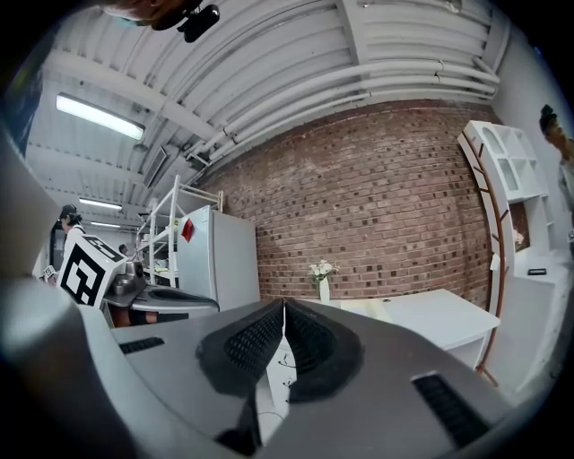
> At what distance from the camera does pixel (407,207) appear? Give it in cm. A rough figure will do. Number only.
81
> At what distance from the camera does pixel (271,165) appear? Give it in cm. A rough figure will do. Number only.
139
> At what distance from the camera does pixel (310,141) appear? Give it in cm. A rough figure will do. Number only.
121
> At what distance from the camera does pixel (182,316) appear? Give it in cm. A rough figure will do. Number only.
12
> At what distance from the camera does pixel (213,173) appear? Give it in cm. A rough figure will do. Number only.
191
